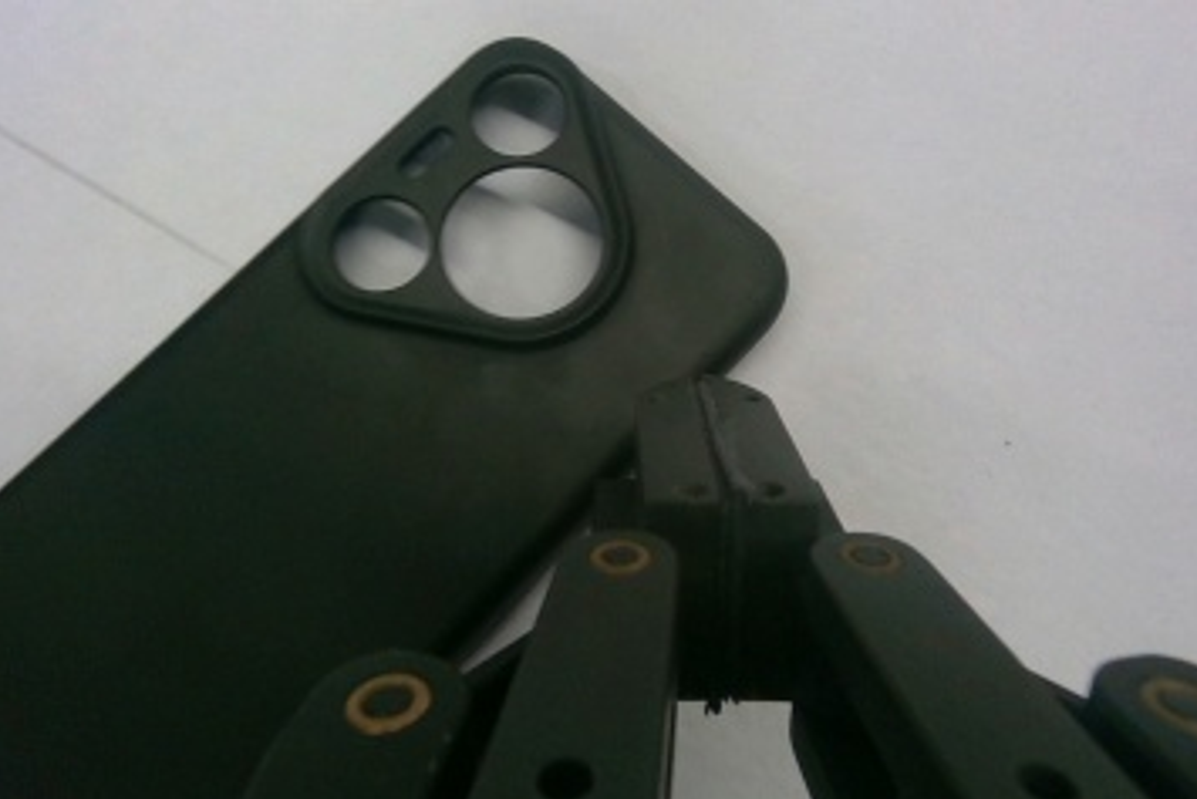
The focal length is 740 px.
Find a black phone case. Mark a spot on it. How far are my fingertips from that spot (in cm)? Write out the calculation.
Where the fingertips would meet: pixel (687, 446), depth ~ 11.2 cm
Black phone case: pixel (295, 510), depth ~ 12.8 cm
Forward = object depth - fingertip depth = 12.8 - 11.2 = 1.6 cm
Right of the fingertips ~ -6.7 cm
Down from the fingertips ~ 1.2 cm
Total distance = sqrt(forward**2 + right**2 + down**2) = sqrt(1.6**2 + (-6.7)**2 + 1.2**2) = 7.0 cm
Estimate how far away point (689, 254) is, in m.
0.137
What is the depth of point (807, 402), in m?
0.141
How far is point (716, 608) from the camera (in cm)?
7.7
